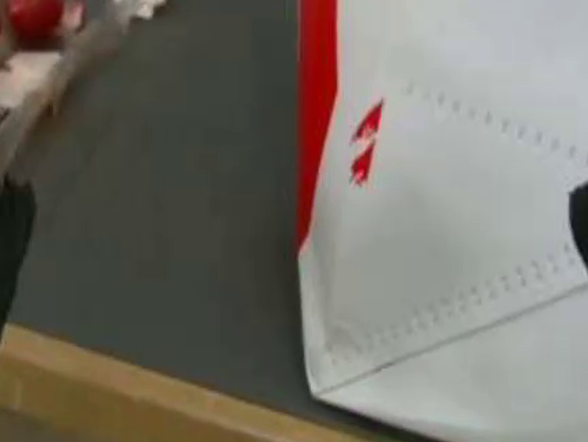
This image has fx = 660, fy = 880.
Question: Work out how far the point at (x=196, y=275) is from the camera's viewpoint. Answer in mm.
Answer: 295 mm.

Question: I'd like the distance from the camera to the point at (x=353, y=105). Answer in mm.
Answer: 224 mm.

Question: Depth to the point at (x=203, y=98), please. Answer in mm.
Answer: 408 mm.

